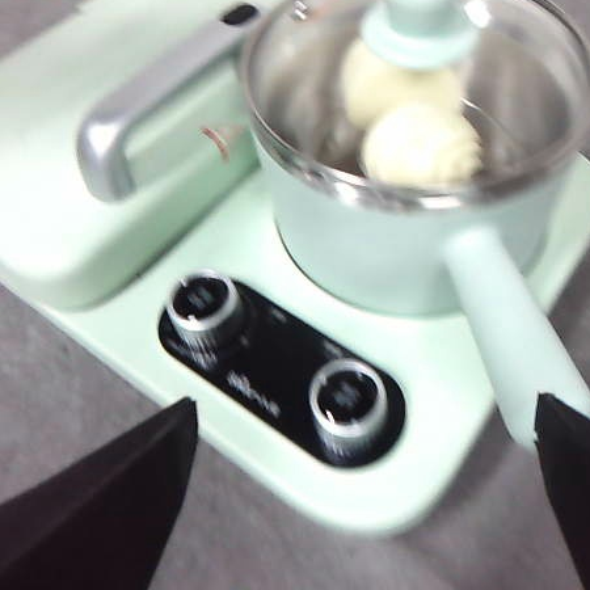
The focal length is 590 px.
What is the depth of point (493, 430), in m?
0.32
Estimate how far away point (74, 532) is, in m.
0.08
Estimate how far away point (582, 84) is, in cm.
26.8
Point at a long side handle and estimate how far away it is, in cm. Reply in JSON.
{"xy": [529, 363], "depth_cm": 20.8}
